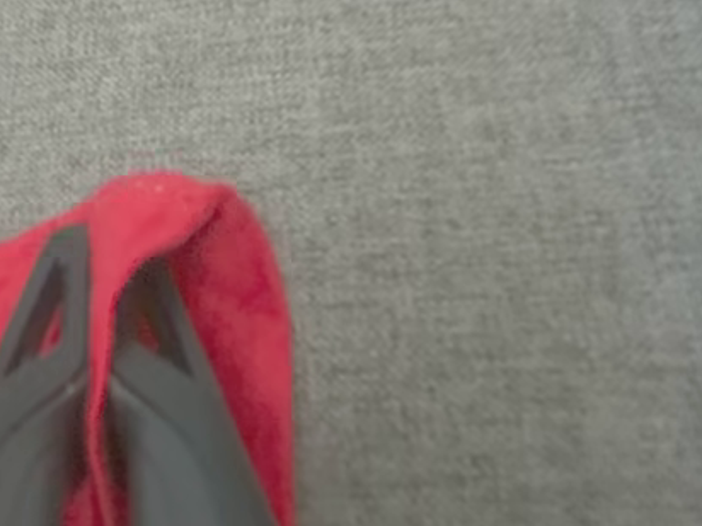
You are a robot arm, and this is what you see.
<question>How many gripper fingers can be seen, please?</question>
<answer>Two gripper fingers</answer>
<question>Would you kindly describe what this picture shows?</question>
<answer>A dark grey two-fingered gripper is pinching a fold of red fabric over a plain grey woven surface.</answer>
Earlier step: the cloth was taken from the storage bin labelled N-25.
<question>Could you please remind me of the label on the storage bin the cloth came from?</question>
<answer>N-25</answer>
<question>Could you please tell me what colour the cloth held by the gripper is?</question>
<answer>The cloth is red.</answer>
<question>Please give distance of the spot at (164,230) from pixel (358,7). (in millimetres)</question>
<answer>Roughly 48 mm</answer>
